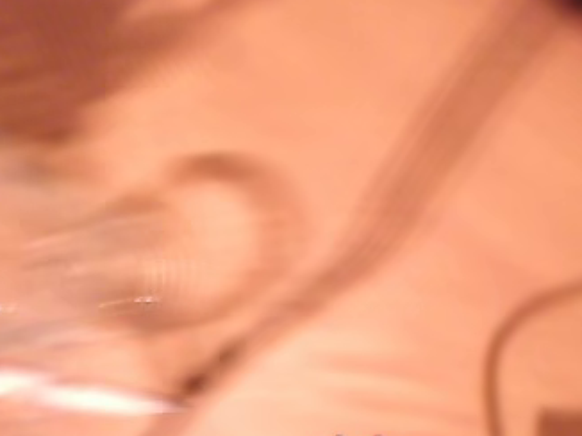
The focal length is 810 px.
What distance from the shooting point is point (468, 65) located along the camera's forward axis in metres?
0.299

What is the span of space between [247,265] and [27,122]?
0.366ft

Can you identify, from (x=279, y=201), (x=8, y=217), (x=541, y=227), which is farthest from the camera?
(x=8, y=217)

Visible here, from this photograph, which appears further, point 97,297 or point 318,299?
point 97,297

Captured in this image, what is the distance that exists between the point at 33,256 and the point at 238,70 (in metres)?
0.111

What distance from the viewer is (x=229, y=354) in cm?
30.6

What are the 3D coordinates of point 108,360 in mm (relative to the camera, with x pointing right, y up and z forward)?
(-71, -56, 319)

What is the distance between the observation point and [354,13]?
0.314 meters

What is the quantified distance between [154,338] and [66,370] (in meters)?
0.038

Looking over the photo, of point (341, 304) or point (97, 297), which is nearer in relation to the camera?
point (341, 304)

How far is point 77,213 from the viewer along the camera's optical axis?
13.08 inches

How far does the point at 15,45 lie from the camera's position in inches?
13.82

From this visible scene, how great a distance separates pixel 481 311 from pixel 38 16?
0.709 ft

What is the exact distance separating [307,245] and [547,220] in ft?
0.287

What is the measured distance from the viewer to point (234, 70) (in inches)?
12.74

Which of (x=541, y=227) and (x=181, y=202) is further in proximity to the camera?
(x=181, y=202)

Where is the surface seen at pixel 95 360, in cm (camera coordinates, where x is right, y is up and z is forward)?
(-7.6, -5.6, 32.1)

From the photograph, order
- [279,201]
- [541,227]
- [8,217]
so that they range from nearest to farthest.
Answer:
[541,227] < [279,201] < [8,217]

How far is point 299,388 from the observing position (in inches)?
11.70

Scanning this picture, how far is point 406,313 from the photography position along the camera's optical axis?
11.45 inches

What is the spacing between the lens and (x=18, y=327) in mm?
332

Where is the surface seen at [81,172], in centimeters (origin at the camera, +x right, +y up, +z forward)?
(-8.4, 1.8, 33.5)
